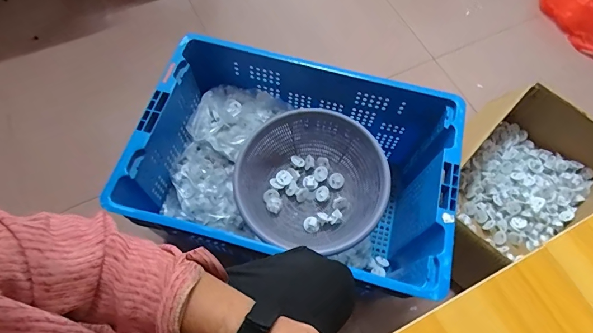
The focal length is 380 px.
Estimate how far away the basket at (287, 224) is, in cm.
78.4
